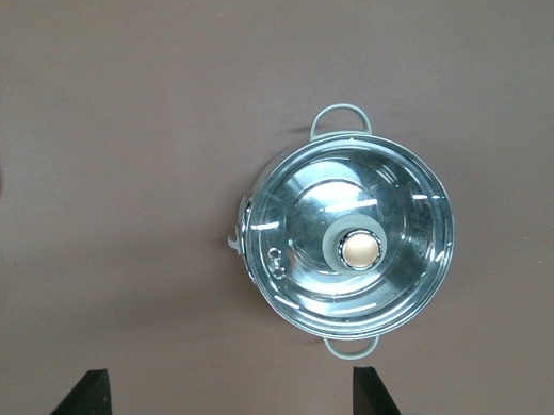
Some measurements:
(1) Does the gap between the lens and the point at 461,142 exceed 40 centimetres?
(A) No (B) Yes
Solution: (B) Yes
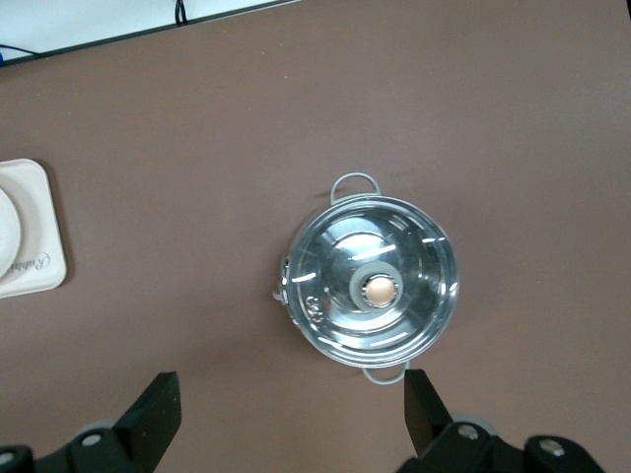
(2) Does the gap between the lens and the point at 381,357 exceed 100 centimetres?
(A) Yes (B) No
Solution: (B) No
